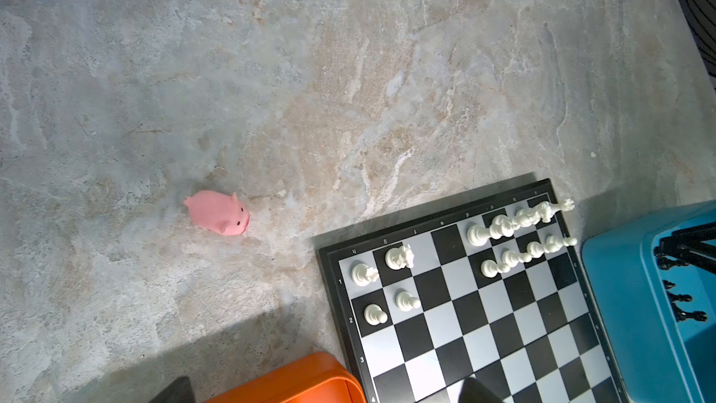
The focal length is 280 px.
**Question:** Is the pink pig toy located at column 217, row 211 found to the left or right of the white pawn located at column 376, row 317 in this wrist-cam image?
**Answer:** left

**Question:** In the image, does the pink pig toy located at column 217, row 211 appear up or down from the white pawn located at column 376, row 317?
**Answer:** up

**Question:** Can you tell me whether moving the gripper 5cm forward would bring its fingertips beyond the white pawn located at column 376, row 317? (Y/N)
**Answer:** N

